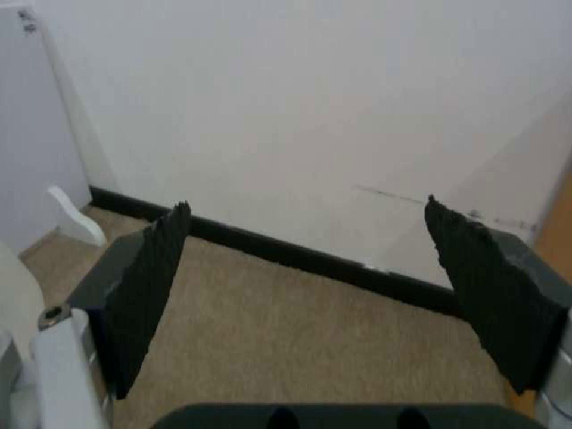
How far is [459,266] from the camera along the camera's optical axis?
106 millimetres

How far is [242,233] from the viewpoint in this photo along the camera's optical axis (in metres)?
0.748

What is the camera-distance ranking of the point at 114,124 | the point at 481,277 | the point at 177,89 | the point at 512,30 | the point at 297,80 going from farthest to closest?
the point at 114,124
the point at 177,89
the point at 297,80
the point at 512,30
the point at 481,277

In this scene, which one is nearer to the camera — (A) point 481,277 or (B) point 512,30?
(A) point 481,277

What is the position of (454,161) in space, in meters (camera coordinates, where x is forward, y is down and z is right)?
(0.523, -0.073, 0.305)

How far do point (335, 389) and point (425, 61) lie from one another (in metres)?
0.456

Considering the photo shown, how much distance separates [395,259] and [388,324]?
0.355 feet

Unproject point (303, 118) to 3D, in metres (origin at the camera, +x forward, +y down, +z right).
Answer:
(0.579, -0.145, 0.033)

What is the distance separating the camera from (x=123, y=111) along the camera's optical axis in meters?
0.711

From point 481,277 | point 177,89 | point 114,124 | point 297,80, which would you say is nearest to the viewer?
point 481,277

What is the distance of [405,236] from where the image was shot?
0.616 metres

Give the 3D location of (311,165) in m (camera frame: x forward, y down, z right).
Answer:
(0.616, -0.080, 0.053)

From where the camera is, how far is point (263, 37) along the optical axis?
0.534 meters

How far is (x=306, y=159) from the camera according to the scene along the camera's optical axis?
613mm

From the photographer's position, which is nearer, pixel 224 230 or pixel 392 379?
pixel 392 379

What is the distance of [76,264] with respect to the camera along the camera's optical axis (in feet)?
2.371

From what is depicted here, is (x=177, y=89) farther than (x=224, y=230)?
No

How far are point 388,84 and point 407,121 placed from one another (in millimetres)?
60

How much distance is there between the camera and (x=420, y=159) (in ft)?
1.774

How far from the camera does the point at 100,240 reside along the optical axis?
0.766 metres

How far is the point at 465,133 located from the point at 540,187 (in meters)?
0.147

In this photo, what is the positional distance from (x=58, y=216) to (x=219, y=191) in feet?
1.455

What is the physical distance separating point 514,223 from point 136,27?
0.804 meters
